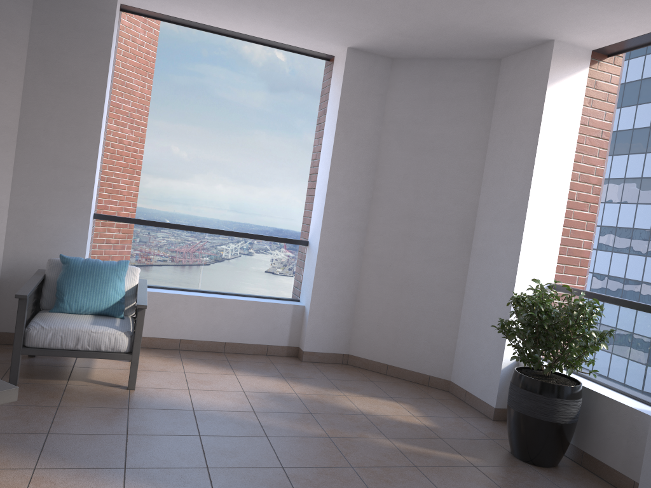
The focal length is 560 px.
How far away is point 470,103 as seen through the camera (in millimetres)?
4900

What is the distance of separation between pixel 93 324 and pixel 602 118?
4.06 m

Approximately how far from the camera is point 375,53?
514cm

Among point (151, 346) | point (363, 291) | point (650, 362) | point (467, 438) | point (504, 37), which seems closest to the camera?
point (650, 362)

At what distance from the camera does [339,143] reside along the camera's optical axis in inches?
202

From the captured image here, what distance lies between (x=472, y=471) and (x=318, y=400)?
1.28m

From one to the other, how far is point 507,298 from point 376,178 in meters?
1.68

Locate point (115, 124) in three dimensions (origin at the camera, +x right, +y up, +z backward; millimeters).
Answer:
(-2649, 1503, -7109)

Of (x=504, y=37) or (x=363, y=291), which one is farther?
(x=363, y=291)

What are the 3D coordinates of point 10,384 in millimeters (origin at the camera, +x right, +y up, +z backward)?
(-1313, -587, -2351)

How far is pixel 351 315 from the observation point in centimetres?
533

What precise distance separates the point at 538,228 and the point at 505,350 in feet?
3.15

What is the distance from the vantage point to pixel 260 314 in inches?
205

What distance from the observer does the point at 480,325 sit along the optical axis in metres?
4.61

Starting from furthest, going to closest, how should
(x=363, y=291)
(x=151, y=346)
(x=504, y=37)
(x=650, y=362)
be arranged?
(x=363, y=291) → (x=151, y=346) → (x=504, y=37) → (x=650, y=362)

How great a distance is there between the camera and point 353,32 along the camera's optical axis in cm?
466

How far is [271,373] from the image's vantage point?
471 centimetres

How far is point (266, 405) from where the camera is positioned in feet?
12.9

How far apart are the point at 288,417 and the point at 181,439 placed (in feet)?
2.67

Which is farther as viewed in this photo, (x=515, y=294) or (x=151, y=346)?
(x=151, y=346)

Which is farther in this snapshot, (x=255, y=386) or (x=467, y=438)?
(x=255, y=386)

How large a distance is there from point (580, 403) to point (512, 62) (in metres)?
2.73

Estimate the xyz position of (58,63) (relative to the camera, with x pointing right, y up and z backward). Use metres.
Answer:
(-2.07, 1.40, -4.38)
